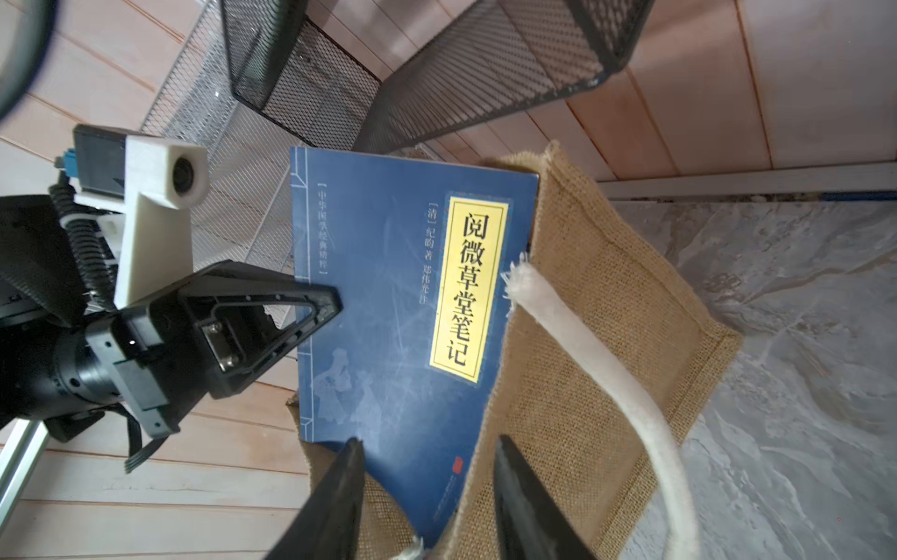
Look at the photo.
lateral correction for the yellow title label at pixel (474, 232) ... right
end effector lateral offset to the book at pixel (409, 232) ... left: 12 millimeters
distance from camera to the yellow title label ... 140 millimeters
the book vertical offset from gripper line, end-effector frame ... up: 39 millimeters
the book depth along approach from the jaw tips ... 78 millimeters
